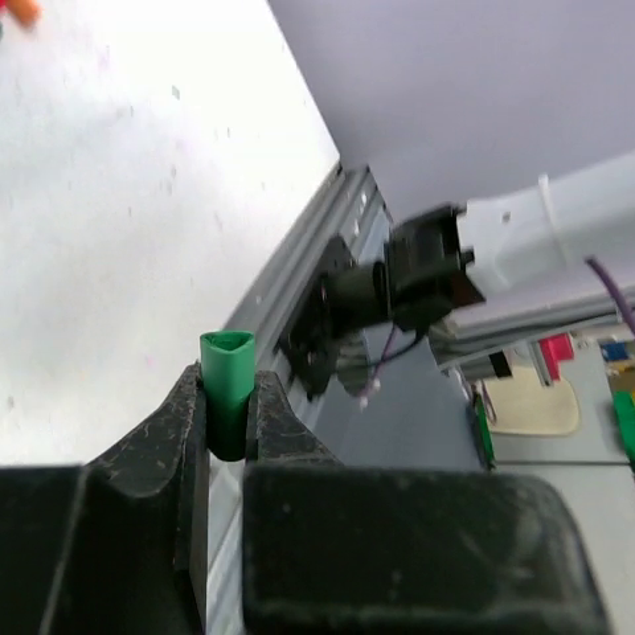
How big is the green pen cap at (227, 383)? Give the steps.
Physical size ~ 3.1 cm
Edge pixels: (227, 331), (227, 461)
Size in pixels = 461 - 331 = 130 px
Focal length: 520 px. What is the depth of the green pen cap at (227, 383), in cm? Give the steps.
Depth = focal length * physical size / size in pixels = 520 * 3.1 / 130 = 12.4 cm
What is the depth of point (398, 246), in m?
0.44
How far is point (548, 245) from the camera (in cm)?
36.7
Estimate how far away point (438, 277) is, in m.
0.41
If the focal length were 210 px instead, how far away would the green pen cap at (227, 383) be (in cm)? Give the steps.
Depth = focal length * physical size / size in pixels = 210 * 3.1 / 130 = 5.0 cm
